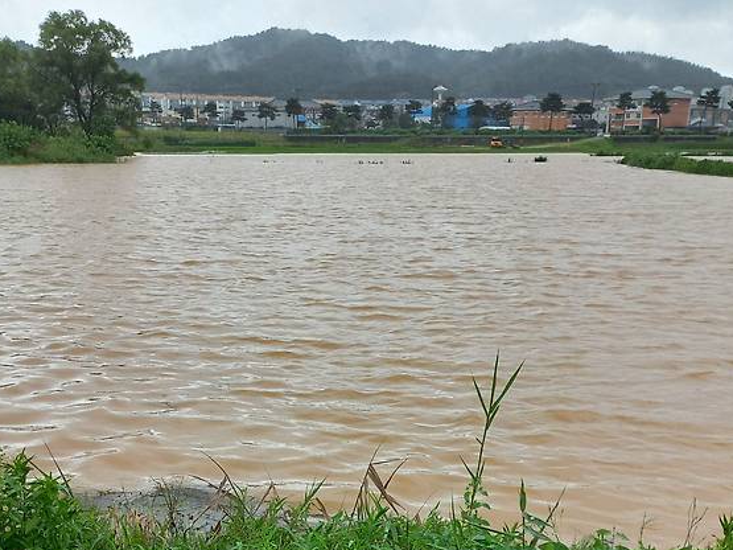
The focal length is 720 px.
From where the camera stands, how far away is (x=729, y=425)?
460cm

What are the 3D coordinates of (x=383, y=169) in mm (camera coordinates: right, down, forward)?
(972, -5930, 40475)

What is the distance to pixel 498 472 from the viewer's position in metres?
3.92

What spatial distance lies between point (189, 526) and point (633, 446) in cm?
273

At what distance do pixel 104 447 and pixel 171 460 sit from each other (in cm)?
46

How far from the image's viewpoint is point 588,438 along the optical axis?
438 centimetres

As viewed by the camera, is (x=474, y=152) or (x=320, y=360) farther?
(x=474, y=152)

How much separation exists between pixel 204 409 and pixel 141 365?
1194 millimetres

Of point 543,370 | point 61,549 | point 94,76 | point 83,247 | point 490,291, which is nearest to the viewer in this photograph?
point 61,549

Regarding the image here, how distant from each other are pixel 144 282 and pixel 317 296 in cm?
236

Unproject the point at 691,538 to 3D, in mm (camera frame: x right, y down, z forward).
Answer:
(1423, 1153, 3144)

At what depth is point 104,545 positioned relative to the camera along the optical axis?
8.12 ft

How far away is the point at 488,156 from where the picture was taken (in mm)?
64294

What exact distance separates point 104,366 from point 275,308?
221 cm

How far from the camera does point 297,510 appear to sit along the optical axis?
2.77 m

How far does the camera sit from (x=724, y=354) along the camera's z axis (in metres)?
6.10

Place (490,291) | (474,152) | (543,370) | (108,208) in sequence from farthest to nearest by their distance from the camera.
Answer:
(474,152)
(108,208)
(490,291)
(543,370)

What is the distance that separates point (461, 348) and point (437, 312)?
1.28 metres

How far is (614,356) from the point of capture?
19.8ft

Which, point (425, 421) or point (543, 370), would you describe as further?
point (543, 370)

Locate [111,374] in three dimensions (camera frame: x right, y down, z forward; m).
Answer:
(-1.94, 0.76, 5.52)

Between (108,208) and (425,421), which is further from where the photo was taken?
(108,208)

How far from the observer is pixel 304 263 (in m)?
10.4
